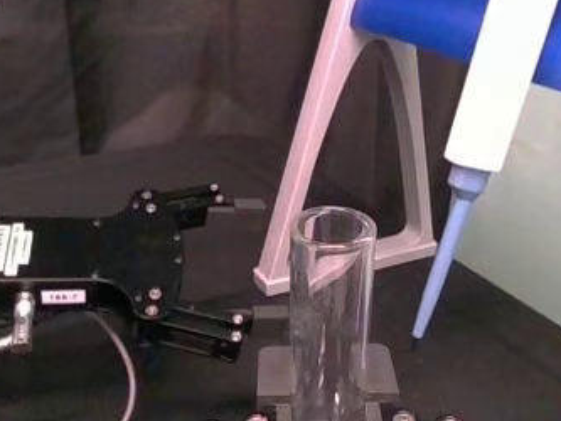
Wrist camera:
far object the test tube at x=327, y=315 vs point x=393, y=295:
Point x=393, y=295.
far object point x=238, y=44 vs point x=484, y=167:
Point x=238, y=44.
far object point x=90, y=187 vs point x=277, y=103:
Point x=277, y=103.
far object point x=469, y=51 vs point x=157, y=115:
Point x=157, y=115.
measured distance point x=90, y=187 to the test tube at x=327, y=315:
58 cm.
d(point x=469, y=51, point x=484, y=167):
7 cm.
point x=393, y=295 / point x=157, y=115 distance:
40 cm.
